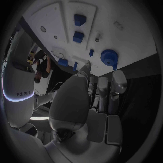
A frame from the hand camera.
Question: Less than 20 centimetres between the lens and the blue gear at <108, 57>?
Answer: yes

